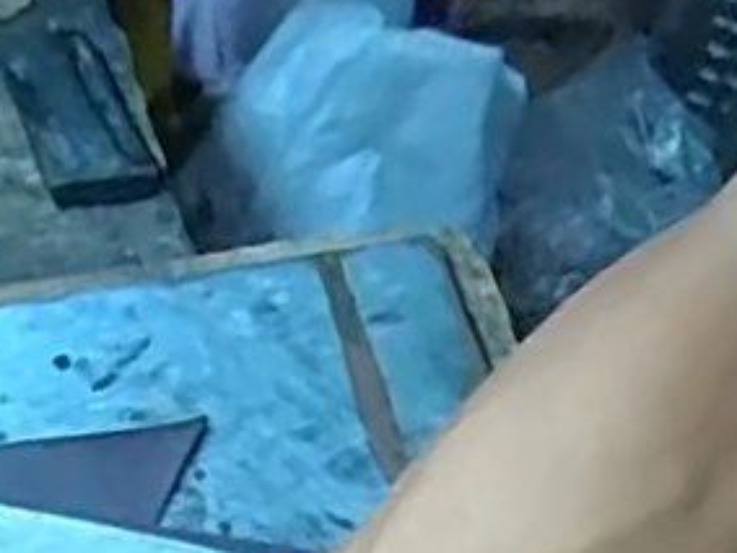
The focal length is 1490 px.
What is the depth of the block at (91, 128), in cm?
76.4
